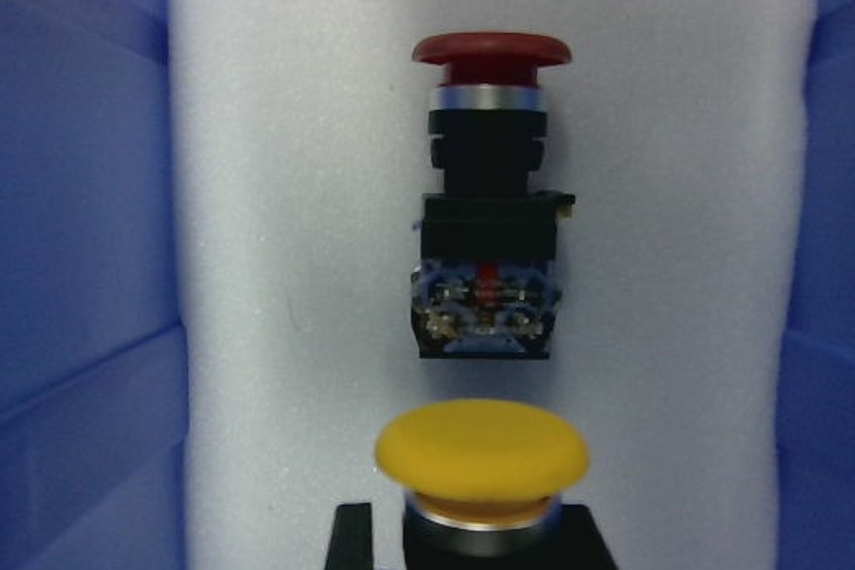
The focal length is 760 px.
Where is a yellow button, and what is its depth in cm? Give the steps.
Location: (469, 451)
Opposite edges: (375, 450), (587, 450)
Span in the image = 587 − 375 = 212 px
True span ≈ 4.3 cm
Depth = focal length × true span ÷ span in the image = 760 × 4.3 ÷ 212 = 15.4 cm
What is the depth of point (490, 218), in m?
0.185
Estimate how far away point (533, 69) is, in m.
0.184
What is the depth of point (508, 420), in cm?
16.6
